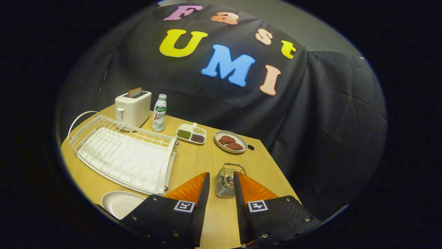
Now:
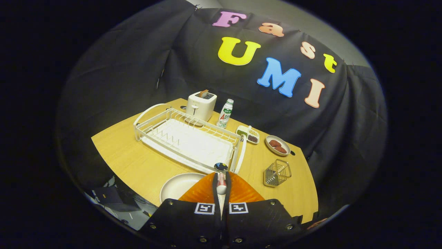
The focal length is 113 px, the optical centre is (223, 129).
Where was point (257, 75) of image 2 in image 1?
[201, 65]
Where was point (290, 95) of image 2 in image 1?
[242, 84]
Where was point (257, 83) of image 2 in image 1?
[202, 74]
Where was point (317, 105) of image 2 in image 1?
[273, 93]
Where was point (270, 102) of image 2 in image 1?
[217, 94]
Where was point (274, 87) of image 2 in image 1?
[222, 76]
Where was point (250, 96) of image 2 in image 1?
[193, 89]
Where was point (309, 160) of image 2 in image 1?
[272, 152]
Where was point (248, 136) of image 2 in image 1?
[192, 136]
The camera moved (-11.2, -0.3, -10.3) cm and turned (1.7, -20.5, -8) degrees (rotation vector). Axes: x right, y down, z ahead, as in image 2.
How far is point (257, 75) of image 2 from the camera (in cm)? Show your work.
Match in image 1: (201, 65)
Lens distortion: too large to triangulate
Depth by eye ≈ 77.7 cm
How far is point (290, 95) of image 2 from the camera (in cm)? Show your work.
Match in image 1: (242, 84)
Lens distortion: too large to triangulate
Depth by eye ≈ 78.1 cm
